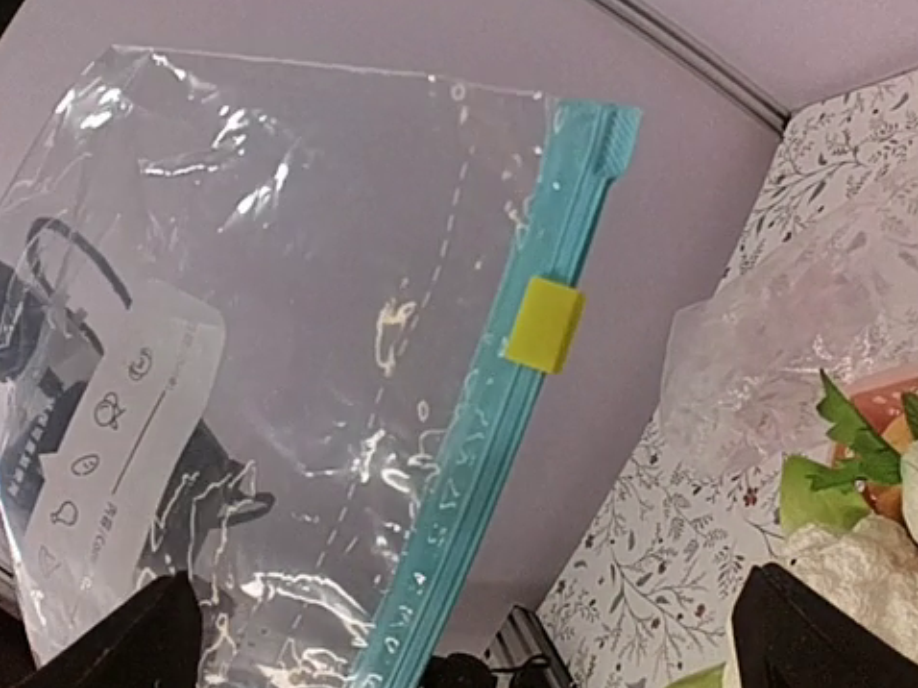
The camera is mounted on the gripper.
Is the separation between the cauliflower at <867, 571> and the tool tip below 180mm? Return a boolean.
false
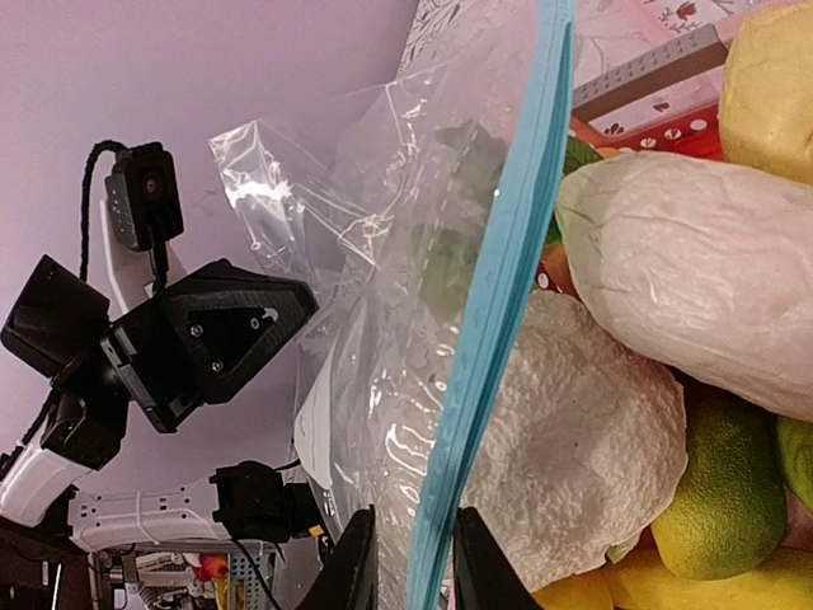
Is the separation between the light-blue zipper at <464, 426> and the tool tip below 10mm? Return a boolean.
false
